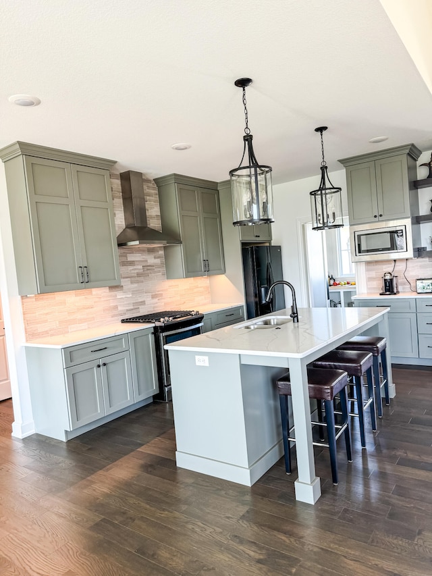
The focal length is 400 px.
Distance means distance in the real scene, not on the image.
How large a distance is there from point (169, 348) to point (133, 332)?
139 centimetres

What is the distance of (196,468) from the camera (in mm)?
2793

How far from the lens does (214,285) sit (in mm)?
5988

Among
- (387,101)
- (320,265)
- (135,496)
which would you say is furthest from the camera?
(320,265)

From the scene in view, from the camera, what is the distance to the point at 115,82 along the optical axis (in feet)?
8.20

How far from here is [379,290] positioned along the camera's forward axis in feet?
17.7

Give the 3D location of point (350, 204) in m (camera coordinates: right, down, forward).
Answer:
(1.73, -1.08, 5.11)

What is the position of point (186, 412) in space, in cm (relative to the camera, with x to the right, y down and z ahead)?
(-21, 89, 284)

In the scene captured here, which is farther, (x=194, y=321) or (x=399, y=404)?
(x=194, y=321)

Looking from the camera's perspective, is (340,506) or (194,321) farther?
(194,321)

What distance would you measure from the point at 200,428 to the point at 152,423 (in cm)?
116

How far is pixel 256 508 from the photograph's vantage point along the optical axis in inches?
90.4

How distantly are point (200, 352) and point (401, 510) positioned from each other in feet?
4.78

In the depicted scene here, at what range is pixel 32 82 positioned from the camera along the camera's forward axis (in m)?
2.40

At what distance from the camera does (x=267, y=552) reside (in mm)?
1934

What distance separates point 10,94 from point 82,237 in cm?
158

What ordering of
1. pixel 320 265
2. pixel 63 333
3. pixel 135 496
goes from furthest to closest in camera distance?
pixel 320 265 → pixel 63 333 → pixel 135 496

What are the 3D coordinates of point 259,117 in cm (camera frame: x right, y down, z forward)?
(36, -142, 333)

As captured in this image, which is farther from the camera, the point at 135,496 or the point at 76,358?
the point at 76,358

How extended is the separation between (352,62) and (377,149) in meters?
2.41

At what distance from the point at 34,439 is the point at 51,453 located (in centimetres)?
44

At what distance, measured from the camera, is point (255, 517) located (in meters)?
2.21

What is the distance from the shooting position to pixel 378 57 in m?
2.49
